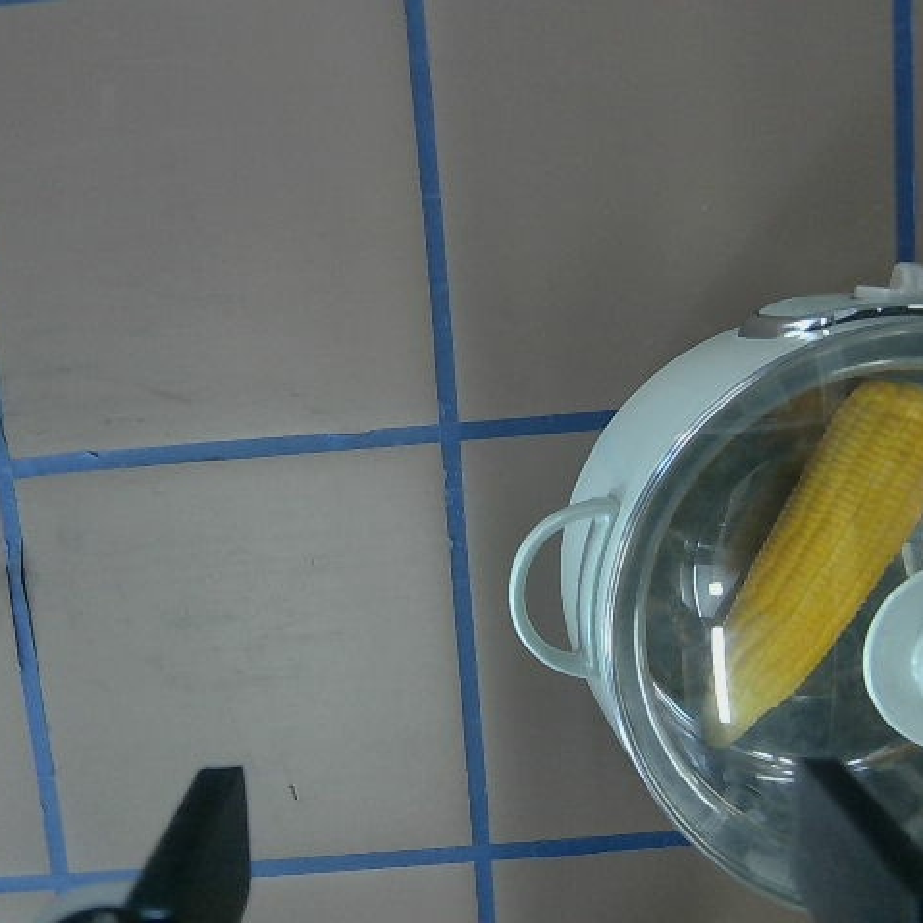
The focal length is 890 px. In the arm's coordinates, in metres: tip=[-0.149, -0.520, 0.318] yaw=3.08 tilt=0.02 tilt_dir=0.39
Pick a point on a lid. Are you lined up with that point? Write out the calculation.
Lid: at (833, 575)
Where the gripper would land: (479, 502)
Offset right in the picture ~ 0.149 m
Offset up in the picture ~ -0.017 m
Picture right, in the arm's axes = (cos(yaw), sin(yaw)) = (cos(3.08), sin(3.08)) = (-0.998, 0.062)
Picture up, in the arm's axes = (-sin(yaw), cos(yaw)) = (-0.062, -0.998)
Move = offset right * picture right + offset up * picture up = 0.149 * (-0.998, 0.062) + (-0.017) * (-0.062, -0.998) = (-0.148, 0.026) m
New position = tip + move = (-0.149, -0.520) + (-0.148, 0.026) = (-0.297, -0.494) m
Distance to move = sqrt((-0.148)**2 + 0.026**2) = 0.150 m
Lined up (within 0.02 m)? 0.150 >= 0.02, so no
